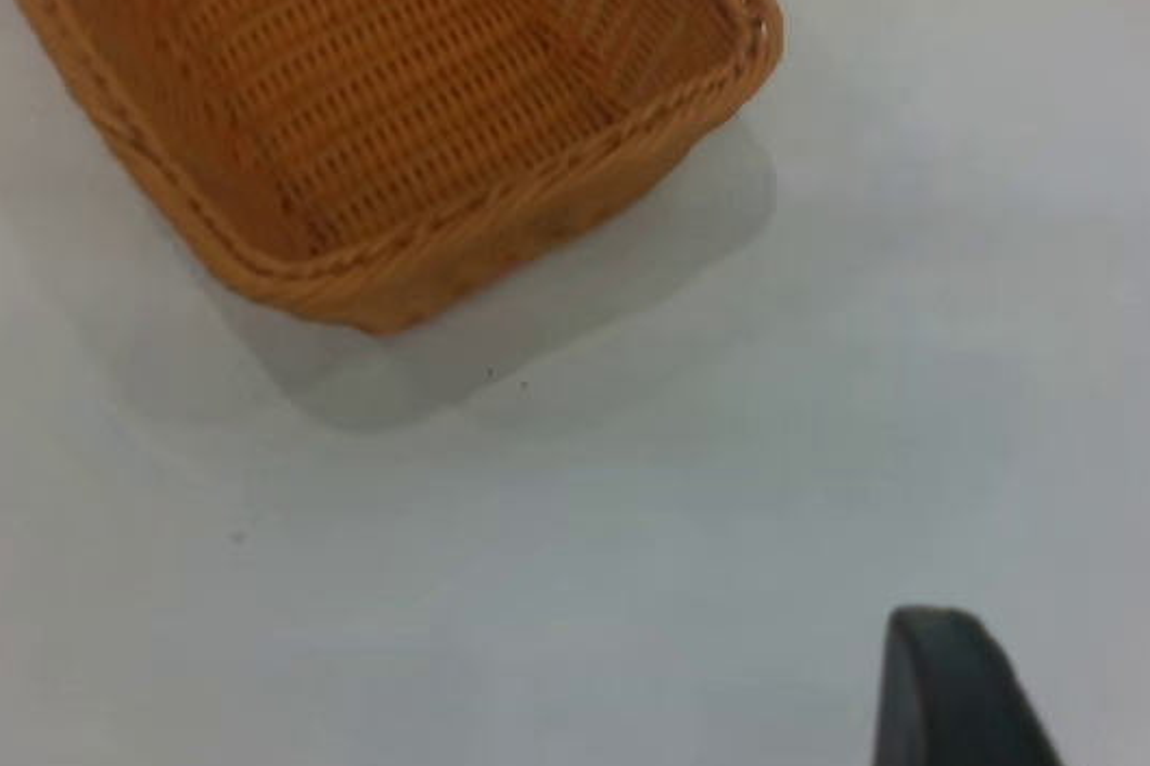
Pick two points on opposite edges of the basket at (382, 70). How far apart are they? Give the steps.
True size ≈ 20.5 cm
Opposite edges: (70, 87), (758, 87)
Size in pixels = 758 − 70 = 688 px
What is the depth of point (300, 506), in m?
0.442
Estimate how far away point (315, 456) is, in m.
0.450
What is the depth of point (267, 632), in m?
0.423
